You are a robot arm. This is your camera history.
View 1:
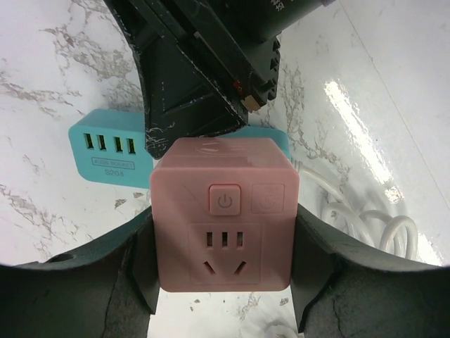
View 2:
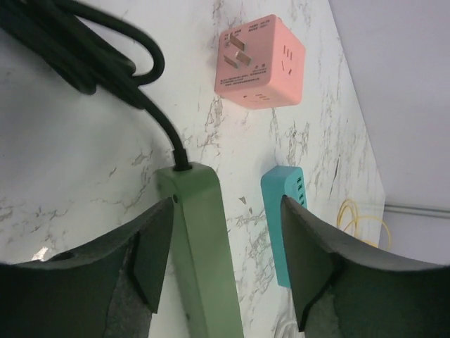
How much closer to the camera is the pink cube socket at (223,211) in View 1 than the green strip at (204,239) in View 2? 6.2 centimetres
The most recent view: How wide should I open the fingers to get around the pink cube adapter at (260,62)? 8.1 centimetres
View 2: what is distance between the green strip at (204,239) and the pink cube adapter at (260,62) 14.6 centimetres
